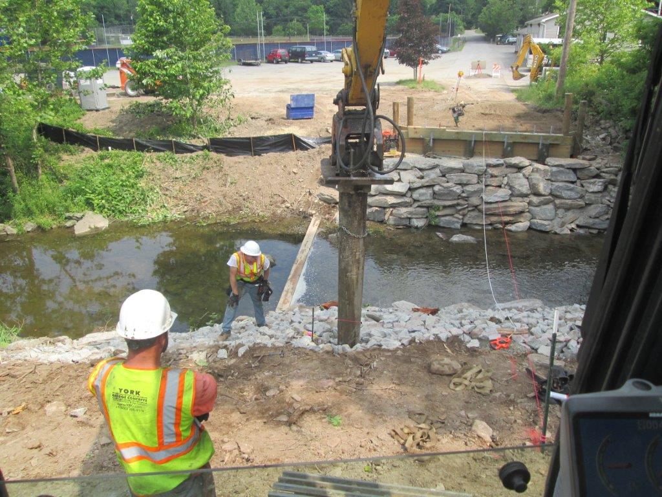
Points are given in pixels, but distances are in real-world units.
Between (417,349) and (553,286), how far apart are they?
5044mm

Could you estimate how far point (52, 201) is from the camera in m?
14.0

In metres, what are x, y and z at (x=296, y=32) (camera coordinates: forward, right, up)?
(69.31, -4.76, 29.67)

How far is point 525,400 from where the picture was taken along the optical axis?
5.30m

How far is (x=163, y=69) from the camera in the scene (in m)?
16.8

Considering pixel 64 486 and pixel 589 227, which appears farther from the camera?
pixel 589 227

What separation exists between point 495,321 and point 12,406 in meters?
6.34

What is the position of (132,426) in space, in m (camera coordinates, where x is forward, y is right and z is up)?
(2.65, -1.05, -0.94)

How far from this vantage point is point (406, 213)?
13.5 meters

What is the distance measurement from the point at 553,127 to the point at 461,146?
3496 mm

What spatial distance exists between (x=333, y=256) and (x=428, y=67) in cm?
3261

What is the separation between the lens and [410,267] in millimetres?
11164

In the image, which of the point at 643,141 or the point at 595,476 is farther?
the point at 643,141

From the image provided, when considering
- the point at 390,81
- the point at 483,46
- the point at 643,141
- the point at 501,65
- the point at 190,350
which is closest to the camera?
the point at 643,141

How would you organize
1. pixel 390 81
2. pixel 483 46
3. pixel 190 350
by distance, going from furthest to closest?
pixel 483 46, pixel 390 81, pixel 190 350

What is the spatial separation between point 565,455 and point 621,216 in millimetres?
1261

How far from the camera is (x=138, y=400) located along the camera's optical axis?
262cm

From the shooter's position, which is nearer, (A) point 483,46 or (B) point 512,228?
(B) point 512,228

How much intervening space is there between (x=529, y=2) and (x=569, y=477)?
75.2m

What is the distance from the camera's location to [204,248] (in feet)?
40.4

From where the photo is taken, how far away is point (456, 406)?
5.24 m

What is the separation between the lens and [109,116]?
786 inches

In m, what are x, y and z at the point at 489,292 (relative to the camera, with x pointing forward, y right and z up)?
(9.99, 3.14, -0.87)
